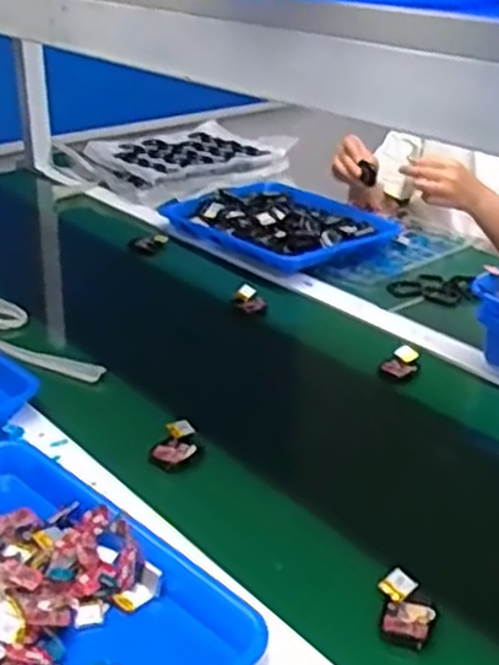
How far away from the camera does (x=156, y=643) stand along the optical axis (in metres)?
0.57

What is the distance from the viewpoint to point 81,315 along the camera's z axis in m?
1.57

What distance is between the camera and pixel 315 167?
1.85 metres

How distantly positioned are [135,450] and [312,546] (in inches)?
7.22

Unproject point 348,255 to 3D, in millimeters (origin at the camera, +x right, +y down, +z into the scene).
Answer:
(137, -106, 1124)

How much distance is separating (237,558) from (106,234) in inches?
37.75

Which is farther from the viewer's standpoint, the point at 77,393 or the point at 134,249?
the point at 134,249

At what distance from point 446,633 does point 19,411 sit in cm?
44.6

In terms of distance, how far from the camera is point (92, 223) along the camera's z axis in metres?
1.48

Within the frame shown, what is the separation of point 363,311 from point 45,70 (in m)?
0.81

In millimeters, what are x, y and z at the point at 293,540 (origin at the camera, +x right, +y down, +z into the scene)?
(36, 162, 660)

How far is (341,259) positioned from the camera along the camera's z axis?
43.89 inches

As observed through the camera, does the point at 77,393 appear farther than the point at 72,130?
No

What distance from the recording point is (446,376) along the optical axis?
88.3 centimetres

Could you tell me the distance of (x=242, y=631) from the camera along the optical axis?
1.766 feet

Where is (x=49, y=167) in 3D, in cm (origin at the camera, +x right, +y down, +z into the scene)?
(-36.4, -30.4, 152.5)

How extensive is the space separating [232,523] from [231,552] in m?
0.04

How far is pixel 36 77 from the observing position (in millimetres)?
1423

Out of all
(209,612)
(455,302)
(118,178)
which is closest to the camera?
(209,612)

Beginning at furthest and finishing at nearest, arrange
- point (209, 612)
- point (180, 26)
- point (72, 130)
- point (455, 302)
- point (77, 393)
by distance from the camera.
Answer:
1. point (72, 130)
2. point (455, 302)
3. point (77, 393)
4. point (209, 612)
5. point (180, 26)

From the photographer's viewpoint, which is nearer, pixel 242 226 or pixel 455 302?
pixel 455 302

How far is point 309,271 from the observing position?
1090 mm

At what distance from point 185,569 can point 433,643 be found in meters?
0.18
